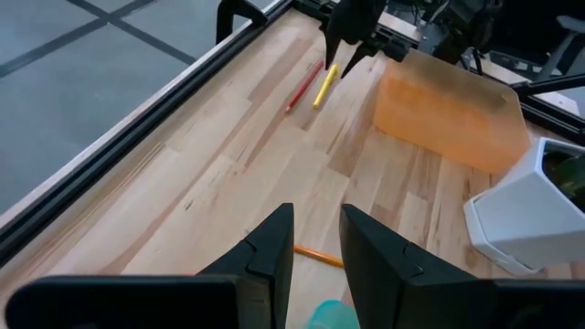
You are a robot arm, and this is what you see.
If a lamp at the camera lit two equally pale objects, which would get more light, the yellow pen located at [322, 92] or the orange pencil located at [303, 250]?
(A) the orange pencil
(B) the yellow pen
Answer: A
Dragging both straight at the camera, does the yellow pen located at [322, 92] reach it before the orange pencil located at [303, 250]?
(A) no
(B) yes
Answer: A
